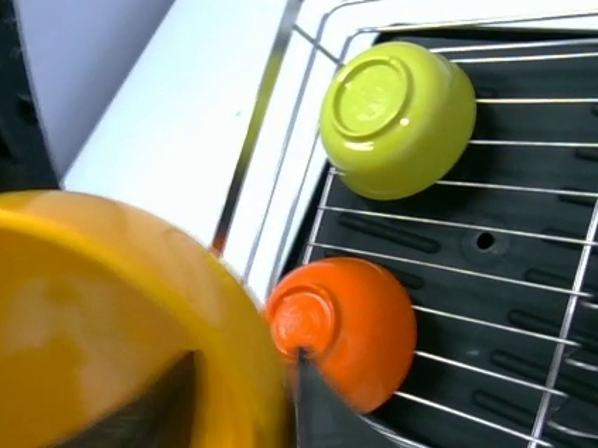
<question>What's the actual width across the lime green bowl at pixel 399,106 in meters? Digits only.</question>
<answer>0.103</answer>
